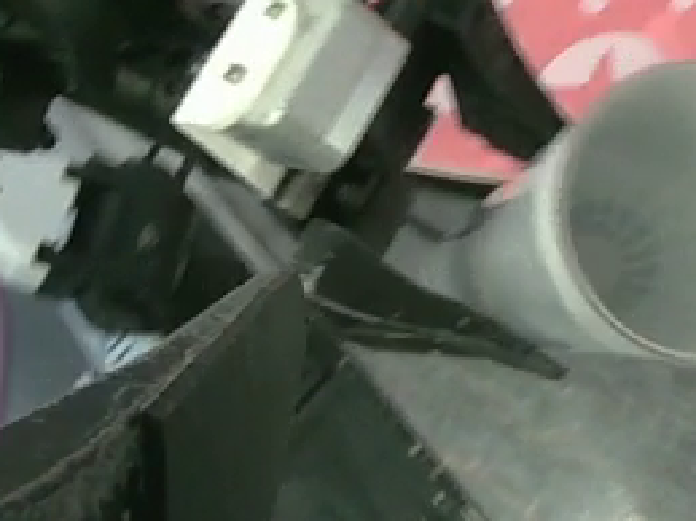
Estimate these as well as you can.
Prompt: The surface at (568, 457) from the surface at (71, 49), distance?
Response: approximately 13.6 inches

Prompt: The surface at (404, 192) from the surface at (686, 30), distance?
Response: approximately 11.7 inches

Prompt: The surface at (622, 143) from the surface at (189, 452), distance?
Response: approximately 7.3 inches

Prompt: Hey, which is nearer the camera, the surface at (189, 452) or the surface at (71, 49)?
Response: the surface at (189, 452)

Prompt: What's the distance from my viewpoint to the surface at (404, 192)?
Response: approximately 15.2 inches

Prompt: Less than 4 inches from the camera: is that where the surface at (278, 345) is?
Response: nope

